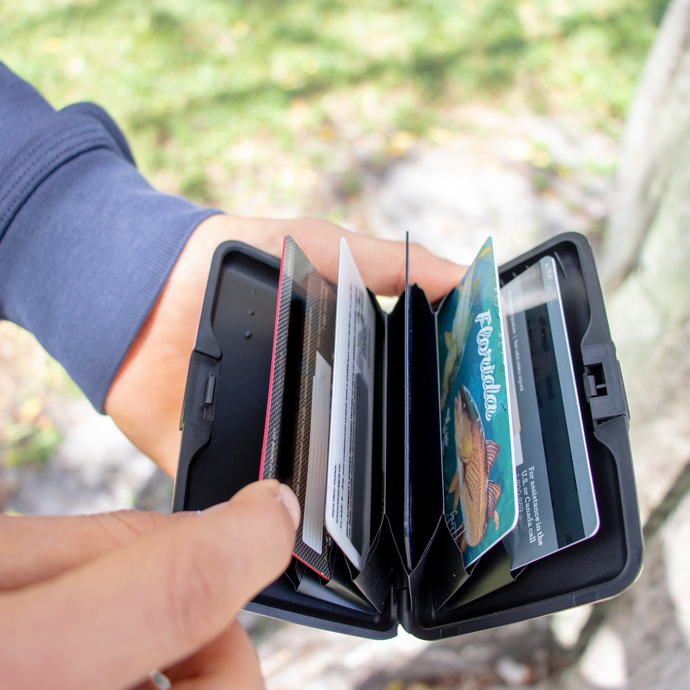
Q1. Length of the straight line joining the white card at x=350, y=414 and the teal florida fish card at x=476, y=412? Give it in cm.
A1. 3.3 cm

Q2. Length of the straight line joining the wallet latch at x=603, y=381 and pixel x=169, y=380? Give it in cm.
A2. 15.7 cm

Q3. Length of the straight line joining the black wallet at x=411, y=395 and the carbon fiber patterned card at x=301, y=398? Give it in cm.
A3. 3.7 cm

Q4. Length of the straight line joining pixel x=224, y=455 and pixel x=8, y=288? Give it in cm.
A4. 12.1 cm

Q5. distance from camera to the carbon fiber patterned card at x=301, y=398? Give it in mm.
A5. 184 mm

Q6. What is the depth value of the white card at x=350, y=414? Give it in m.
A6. 0.188 m

